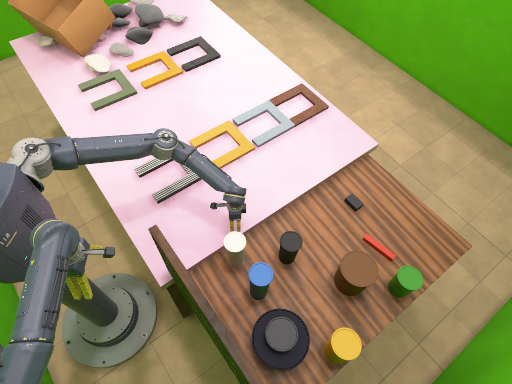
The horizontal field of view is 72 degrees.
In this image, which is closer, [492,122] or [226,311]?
[226,311]

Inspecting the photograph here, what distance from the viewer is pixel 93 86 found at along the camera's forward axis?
82.08 inches

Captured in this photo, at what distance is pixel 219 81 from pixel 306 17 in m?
2.30

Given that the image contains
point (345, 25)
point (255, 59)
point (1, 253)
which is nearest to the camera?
point (1, 253)

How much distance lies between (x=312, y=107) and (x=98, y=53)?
1.41 metres

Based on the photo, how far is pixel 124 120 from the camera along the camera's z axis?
6.450 feet

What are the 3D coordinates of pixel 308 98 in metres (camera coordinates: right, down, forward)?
(0.311, -0.554, 2.097)

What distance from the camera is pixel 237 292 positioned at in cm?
151.2

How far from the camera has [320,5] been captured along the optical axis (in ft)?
12.96

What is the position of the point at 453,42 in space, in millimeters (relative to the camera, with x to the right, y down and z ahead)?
(1658, -1255, 2971)

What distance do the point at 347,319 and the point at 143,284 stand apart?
4.308 feet

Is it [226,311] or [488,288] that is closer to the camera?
[226,311]

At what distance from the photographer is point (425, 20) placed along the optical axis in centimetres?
307.1

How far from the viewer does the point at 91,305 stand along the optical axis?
170.5 cm

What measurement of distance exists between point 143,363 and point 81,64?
183.4 centimetres

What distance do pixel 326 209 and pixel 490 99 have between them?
218.9cm

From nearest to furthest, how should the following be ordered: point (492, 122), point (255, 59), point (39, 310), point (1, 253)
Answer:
1. point (39, 310)
2. point (1, 253)
3. point (255, 59)
4. point (492, 122)

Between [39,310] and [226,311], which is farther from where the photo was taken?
[226,311]

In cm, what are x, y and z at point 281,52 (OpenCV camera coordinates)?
(25.8, -141.1, 358.0)

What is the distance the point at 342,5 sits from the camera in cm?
370.6

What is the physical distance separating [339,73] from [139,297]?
268.0cm

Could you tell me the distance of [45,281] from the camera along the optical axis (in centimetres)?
75.1

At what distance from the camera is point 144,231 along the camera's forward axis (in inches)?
63.35
